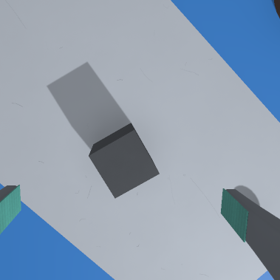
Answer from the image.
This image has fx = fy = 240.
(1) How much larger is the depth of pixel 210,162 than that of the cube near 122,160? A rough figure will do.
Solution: The gap is 6 centimetres.
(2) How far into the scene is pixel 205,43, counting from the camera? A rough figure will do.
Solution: That's 26 centimetres.
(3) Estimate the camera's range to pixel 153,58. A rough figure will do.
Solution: Close to 26 centimetres.
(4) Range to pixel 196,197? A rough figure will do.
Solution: Estimated at 29 centimetres.
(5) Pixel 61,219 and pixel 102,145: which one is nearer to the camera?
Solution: pixel 102,145
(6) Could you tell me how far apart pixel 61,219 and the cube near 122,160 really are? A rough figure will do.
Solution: Roughly 12 centimetres in a straight line.
